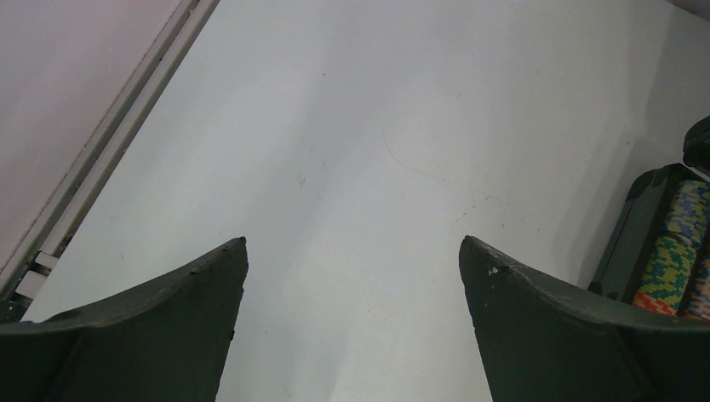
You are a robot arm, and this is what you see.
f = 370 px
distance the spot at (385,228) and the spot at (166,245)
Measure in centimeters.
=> 21.6 centimetres
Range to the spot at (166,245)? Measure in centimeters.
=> 34.9 centimetres
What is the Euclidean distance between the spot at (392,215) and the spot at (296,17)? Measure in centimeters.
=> 25.4 centimetres
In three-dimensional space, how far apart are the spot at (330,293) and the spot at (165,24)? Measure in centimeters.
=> 36.2 centimetres
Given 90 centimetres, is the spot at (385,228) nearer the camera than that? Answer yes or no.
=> Yes
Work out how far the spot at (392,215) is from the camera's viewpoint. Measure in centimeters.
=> 39.0 centimetres
